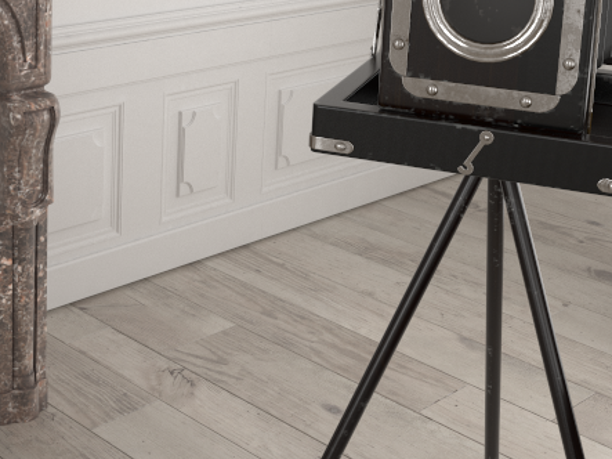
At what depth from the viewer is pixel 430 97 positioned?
1.84 m

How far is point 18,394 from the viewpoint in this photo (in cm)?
293

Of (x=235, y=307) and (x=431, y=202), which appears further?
(x=431, y=202)

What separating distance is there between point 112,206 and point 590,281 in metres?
1.51

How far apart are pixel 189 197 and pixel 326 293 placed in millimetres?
515

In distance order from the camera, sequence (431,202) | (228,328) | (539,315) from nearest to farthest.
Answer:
(539,315) → (228,328) → (431,202)

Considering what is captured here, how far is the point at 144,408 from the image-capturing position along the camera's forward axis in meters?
3.05

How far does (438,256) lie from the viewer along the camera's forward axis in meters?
2.10

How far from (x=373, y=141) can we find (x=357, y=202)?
2.54 meters

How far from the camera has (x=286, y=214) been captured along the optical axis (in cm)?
415

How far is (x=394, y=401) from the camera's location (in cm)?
316

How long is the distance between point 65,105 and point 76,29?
0.21 m

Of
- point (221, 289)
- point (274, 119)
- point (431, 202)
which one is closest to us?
point (221, 289)

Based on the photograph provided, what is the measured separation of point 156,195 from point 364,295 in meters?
0.69

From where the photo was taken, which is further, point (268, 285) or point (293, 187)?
point (293, 187)

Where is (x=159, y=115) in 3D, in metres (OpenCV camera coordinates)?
(-0.43, -0.33, 3.60)

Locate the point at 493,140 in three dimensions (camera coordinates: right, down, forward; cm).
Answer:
(28, -13, 182)

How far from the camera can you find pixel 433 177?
15.5 feet

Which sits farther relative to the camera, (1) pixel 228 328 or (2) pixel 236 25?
(2) pixel 236 25

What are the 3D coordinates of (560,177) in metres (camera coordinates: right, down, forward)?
(0.37, -0.08, 1.81)

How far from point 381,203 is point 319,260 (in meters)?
0.61

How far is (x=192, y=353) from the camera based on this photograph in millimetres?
3328

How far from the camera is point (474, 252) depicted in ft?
13.5
